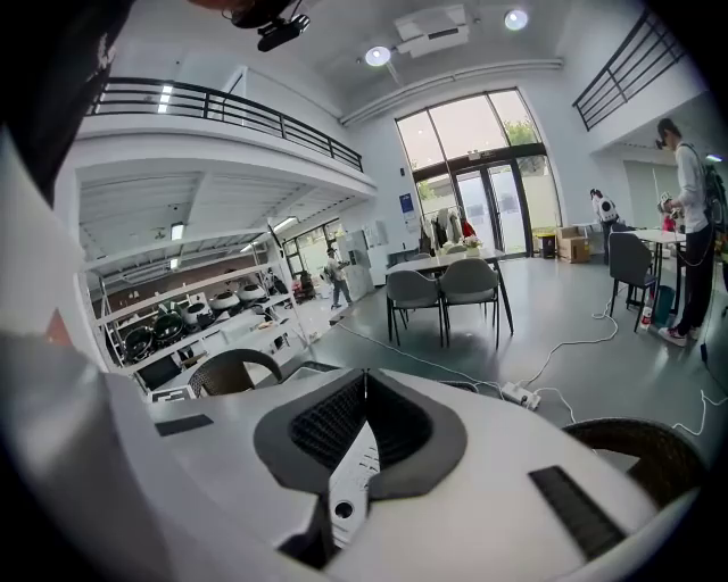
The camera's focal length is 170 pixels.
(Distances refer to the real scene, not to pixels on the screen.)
For the log: distance between pixel (271, 198) and pixel (246, 325)?

2.70 m

For the log: distance between pixel (499, 383) and pixel (396, 156)?

5.19 m

For the log: distance between pixel (221, 193) and pixel (503, 249)?

6.10 m

I need the depth offset of pixel (246, 325) relative to pixel (499, 383), please.

1.61 m

Which is nearest the camera out of pixel (396, 156) and pixel (271, 198)?

Pixel (271, 198)

Seen from the camera, which is farther off, pixel (503, 249) or pixel (258, 223)?

Pixel (258, 223)

Depth of pixel (221, 193) from the viewer?

2.22 m

